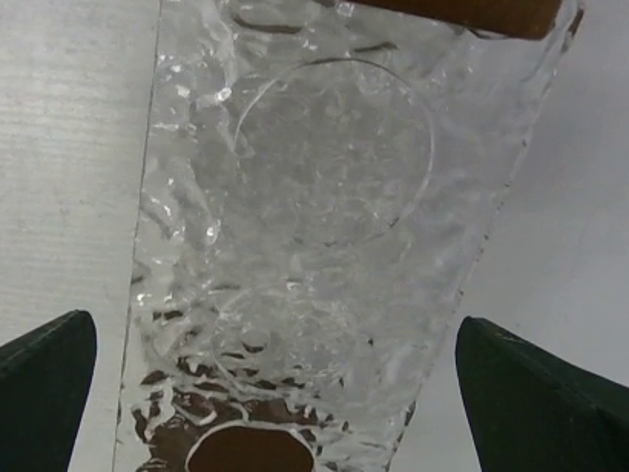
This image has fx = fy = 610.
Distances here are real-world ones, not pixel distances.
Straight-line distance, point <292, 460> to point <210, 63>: 10.4 cm.
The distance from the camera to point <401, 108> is 11.3 cm.
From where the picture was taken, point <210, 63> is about 10.6 cm away.
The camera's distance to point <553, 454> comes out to 9.7 cm.
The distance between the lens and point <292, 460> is 15.8 cm.
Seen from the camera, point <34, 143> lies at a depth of 18.2 cm.
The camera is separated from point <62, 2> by 16.4 cm.
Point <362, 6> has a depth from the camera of 10.0 cm.
